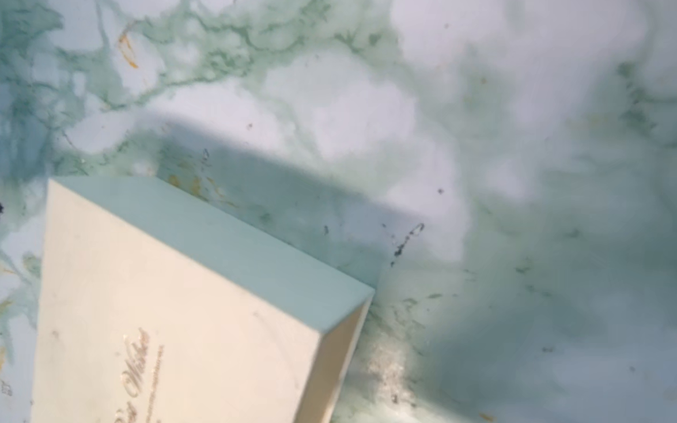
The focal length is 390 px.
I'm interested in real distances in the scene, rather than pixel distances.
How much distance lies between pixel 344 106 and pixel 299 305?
56 millimetres

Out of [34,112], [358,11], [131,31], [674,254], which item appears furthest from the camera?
[34,112]

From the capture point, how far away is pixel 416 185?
109 mm

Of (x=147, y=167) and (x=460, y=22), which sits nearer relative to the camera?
(x=460, y=22)

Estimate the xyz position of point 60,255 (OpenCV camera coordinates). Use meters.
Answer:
(-0.083, 0.013, 0.118)

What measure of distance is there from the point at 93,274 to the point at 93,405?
4.1 centimetres

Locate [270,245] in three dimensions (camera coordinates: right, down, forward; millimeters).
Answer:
(-21, 10, 122)

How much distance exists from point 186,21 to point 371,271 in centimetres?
9.8

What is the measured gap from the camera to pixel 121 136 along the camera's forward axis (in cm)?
15.3

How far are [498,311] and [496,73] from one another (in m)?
0.058

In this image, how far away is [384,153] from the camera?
0.369ft

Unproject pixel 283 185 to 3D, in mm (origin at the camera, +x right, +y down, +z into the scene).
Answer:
(-17, -7, 126)

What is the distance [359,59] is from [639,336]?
0.324 feet

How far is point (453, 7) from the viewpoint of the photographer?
10.4 cm

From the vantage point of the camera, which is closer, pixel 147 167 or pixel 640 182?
pixel 640 182

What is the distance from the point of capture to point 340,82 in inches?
4.60

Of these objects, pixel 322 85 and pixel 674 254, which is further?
pixel 322 85

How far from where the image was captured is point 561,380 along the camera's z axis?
96mm

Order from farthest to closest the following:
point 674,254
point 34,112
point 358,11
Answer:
point 34,112, point 358,11, point 674,254

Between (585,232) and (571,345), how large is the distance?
28mm

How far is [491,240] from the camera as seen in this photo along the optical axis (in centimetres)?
10.2

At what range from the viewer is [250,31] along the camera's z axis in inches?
5.03

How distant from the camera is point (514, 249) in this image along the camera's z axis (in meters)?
0.100
